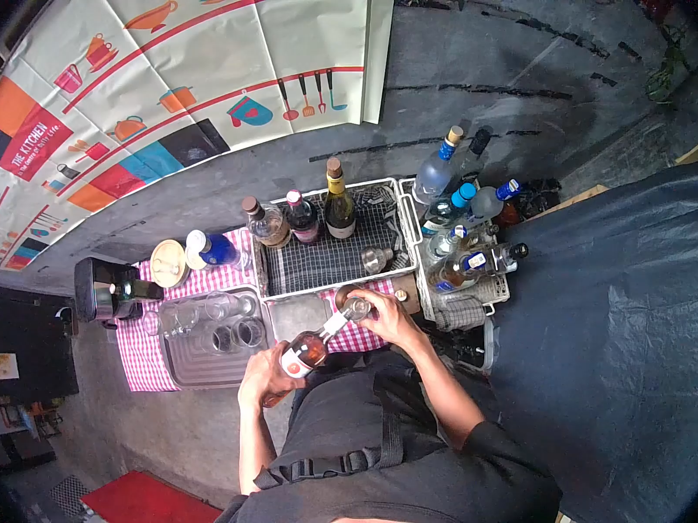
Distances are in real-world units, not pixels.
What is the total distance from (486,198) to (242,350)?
0.769 m

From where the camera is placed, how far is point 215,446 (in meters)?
1.328

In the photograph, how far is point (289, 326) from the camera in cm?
69.8

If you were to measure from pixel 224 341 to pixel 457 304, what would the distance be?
0.670 metres

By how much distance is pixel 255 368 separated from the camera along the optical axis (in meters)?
0.457

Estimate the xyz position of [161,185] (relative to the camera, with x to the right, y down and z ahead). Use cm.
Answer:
(-41.2, -16.7, 46.7)

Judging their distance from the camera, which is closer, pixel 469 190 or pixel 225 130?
pixel 225 130

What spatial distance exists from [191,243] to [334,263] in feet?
1.242

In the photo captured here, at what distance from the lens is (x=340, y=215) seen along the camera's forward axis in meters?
0.583

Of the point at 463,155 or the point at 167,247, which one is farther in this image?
the point at 167,247

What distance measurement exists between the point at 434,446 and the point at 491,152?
0.732 metres

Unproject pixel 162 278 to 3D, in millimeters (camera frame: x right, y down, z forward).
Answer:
(-615, 55, 729)

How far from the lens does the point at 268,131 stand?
0.423m

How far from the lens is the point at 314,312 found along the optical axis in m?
0.709

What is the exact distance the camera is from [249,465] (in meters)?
0.355

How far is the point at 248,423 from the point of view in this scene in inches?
15.43

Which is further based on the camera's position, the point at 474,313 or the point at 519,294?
the point at 519,294

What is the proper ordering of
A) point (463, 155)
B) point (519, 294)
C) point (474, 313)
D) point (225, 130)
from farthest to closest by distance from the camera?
point (519, 294) > point (474, 313) > point (463, 155) > point (225, 130)

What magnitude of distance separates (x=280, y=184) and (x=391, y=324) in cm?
43.3

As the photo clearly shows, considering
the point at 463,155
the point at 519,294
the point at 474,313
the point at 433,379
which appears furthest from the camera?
the point at 519,294

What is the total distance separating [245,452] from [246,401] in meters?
0.104

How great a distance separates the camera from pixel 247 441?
0.379 meters

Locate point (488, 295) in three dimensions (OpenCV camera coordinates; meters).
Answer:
(0.412, 0.099, 0.717)
